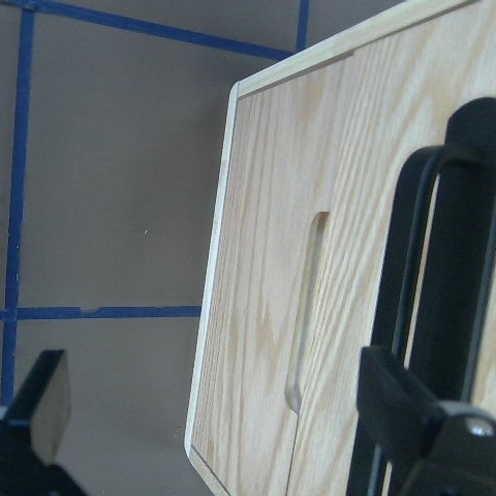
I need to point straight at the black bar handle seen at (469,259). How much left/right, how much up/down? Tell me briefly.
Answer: Shift it 9.5 cm right and 2.9 cm up.
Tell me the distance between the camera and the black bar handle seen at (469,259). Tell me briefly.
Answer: Depth: 17.8 cm.
